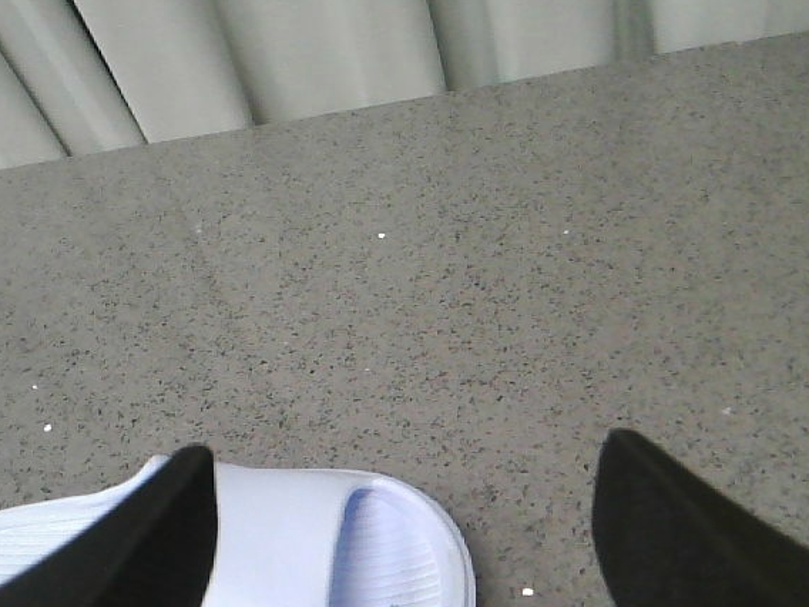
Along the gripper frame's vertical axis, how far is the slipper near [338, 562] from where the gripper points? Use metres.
down by 0.111 metres
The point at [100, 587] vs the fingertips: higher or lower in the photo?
lower
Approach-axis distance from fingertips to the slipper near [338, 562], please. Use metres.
0.110 metres
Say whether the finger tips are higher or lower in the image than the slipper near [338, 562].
higher
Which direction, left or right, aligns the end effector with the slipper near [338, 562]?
left
